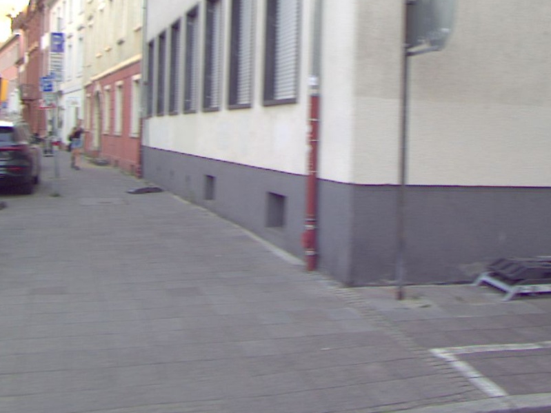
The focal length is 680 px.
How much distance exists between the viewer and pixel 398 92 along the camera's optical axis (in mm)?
6303

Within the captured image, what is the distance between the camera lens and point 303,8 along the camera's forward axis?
300 inches

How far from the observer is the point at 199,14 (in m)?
12.4

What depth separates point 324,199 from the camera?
7052mm

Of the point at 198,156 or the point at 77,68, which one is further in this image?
the point at 77,68

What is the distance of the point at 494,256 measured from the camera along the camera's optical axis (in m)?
6.73

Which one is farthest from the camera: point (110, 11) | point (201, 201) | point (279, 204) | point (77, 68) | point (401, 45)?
point (77, 68)

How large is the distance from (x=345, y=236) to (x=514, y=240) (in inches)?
71.4

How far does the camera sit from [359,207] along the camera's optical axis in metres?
6.58

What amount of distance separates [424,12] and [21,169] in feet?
37.2

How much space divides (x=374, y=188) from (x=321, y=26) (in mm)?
1811

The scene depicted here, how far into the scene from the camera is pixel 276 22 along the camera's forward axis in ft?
29.0

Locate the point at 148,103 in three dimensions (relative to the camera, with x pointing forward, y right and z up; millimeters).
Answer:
(19221, -3633, 2818)

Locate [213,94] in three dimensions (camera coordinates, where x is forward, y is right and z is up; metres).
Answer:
(12.10, -1.12, 1.93)

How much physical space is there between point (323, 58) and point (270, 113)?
180cm

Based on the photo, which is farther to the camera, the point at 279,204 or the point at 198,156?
the point at 198,156

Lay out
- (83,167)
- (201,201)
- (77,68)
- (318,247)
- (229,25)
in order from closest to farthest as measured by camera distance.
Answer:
(318,247), (229,25), (201,201), (83,167), (77,68)

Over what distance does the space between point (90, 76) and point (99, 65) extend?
2.39m

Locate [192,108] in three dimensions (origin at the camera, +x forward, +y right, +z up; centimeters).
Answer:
(1306, -163, 182)

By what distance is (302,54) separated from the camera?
7610 millimetres

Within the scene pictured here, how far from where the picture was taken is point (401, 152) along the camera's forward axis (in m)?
6.45

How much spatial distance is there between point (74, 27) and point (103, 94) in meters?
13.0

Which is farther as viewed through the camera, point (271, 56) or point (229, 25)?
point (229, 25)
